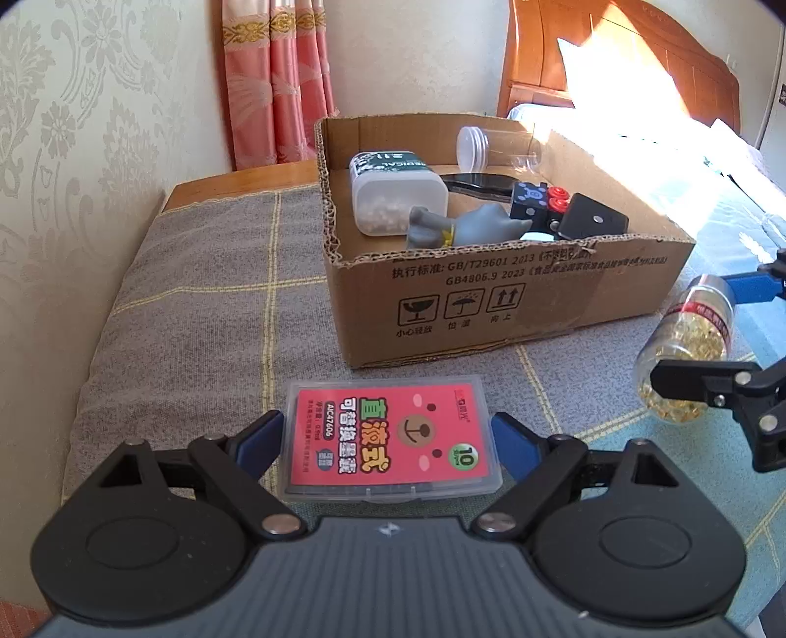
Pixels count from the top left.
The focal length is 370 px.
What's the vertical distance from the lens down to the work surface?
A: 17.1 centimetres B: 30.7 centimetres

A: 17.1 centimetres

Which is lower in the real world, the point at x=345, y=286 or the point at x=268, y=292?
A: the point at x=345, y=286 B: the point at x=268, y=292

B: the point at x=268, y=292

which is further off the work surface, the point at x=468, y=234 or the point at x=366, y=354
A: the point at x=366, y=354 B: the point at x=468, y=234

B: the point at x=468, y=234

